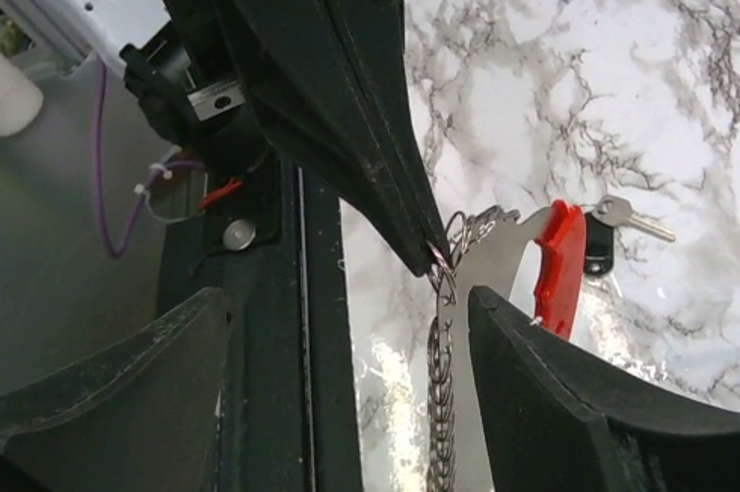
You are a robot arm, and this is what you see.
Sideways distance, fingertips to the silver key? 17.2 centimeters to the right.
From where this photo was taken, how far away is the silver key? 39.6 centimeters.
